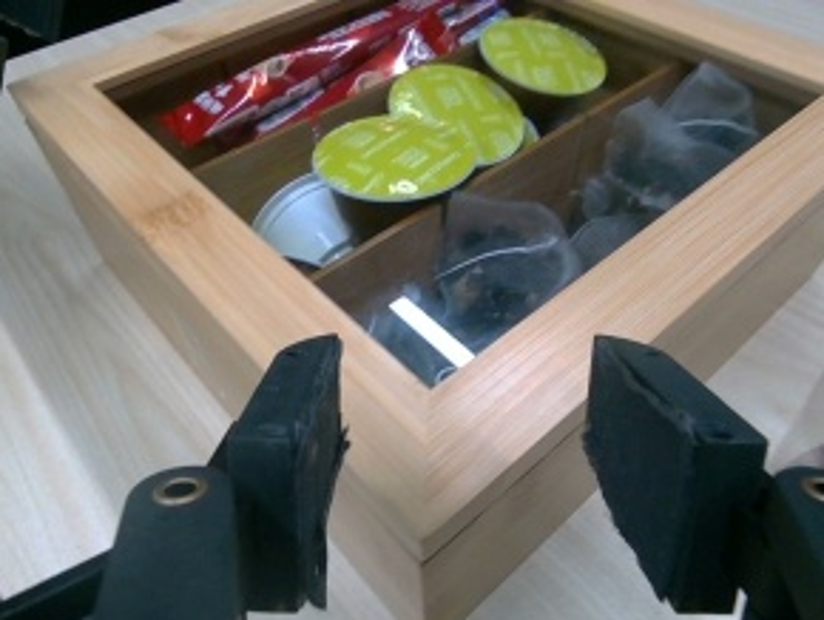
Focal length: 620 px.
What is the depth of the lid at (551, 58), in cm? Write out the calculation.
Real size ≈ 5.1 cm
Endpoints: (482, 42), (604, 72)
Size in pixels = √((604 - 482)² + (72 - 42)²) = 126 px
Distance = focal length · real size / size in pixels = 620 · 5.1 / 126 = 25.1 cm
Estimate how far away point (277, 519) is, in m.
0.071
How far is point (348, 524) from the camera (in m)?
0.162
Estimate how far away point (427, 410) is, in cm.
12.8
